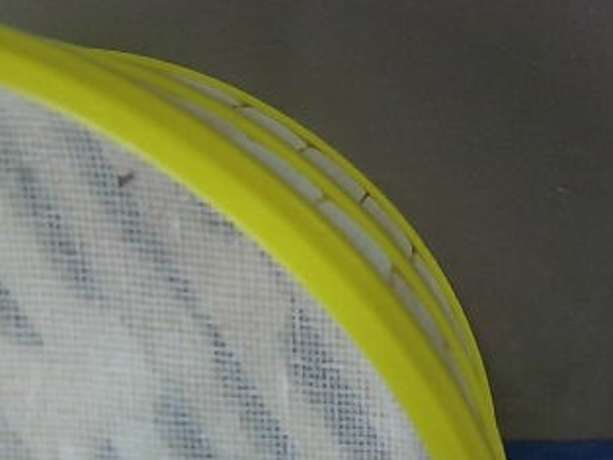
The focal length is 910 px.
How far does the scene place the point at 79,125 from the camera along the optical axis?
157mm

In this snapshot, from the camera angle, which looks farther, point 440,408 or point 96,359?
point 96,359

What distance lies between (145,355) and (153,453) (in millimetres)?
19

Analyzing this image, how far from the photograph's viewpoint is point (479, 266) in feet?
0.79

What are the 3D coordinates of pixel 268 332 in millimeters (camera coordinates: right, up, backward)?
(-7, -18, -161)

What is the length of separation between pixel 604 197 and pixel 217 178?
0.467 ft

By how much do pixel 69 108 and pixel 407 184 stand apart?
0.13m

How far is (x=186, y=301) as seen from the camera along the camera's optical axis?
0.538ft

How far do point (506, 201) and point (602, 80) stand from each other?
0.04 meters

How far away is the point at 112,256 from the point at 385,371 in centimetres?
6.3

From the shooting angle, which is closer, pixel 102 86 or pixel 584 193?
pixel 102 86

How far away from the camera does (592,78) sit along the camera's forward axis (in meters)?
0.23

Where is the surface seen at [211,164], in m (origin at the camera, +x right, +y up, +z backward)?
(-0.012, 0.008, -0.124)

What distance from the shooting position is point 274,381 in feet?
0.54

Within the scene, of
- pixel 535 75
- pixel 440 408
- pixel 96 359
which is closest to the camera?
pixel 440 408

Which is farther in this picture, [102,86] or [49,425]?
[49,425]

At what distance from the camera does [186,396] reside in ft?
0.56

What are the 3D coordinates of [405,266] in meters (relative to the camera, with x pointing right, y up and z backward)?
(0.016, -0.006, -0.150)

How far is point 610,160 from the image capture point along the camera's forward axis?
233 millimetres

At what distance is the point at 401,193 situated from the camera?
240 millimetres

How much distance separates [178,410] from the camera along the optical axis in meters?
0.17

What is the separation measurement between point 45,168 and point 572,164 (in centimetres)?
13.4

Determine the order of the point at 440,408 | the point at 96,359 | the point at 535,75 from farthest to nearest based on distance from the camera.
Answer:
1. the point at 535,75
2. the point at 96,359
3. the point at 440,408
